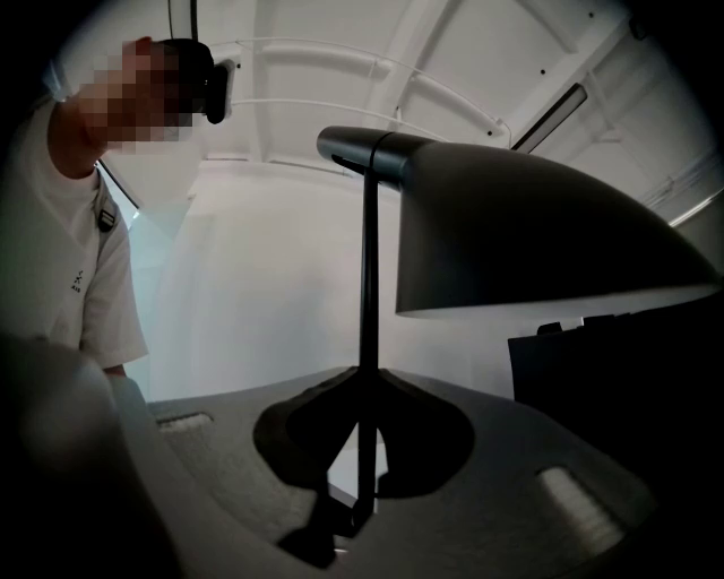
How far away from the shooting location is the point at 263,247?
61.29 inches

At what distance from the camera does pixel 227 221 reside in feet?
4.994

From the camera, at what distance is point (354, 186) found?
2222mm

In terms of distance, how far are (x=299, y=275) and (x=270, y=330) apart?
56.4 centimetres

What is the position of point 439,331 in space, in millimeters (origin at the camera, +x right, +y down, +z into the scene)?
(808, 490, 1695)

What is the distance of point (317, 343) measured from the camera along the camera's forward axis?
1387mm

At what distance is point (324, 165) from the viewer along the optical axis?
2179 mm

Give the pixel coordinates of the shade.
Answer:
(533,236)

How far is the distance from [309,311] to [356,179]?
2.005 metres

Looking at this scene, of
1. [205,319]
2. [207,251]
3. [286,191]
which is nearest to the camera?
[205,319]

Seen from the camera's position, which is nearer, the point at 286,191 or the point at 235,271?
the point at 235,271

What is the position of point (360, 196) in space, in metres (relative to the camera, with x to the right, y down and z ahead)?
(-0.040, -1.219, 2.174)

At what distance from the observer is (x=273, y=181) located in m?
1.890

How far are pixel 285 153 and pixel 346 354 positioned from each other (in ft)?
9.031

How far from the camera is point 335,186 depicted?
7.016 feet

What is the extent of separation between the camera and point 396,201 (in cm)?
230.3

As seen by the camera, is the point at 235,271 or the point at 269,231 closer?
the point at 235,271

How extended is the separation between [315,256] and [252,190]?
1.253 m
